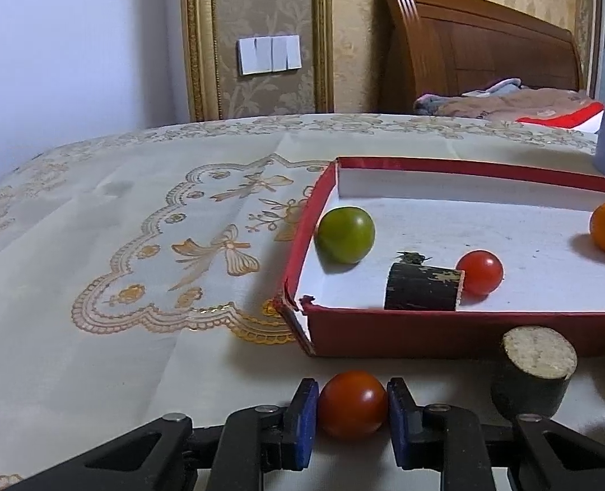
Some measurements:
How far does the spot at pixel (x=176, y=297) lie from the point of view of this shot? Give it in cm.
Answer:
23.8cm.
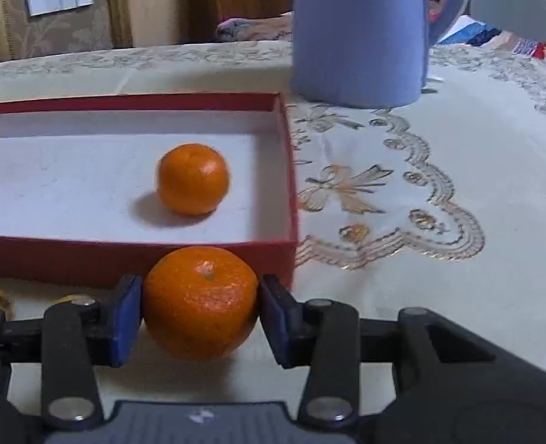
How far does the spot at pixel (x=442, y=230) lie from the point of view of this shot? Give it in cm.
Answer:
24.9cm.
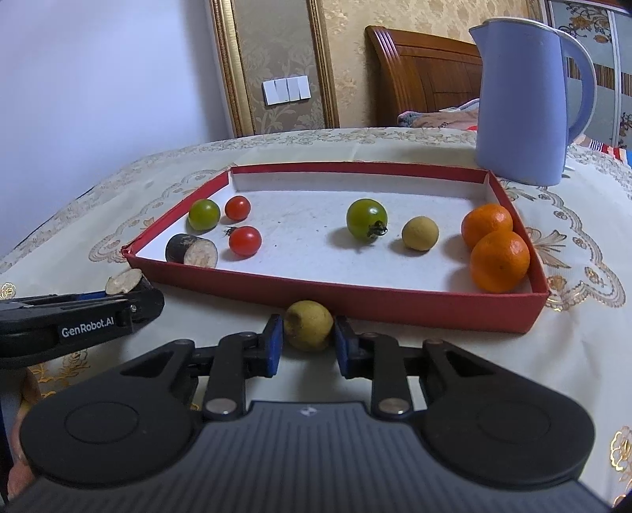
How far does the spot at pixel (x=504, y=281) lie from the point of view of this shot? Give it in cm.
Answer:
15.4cm.
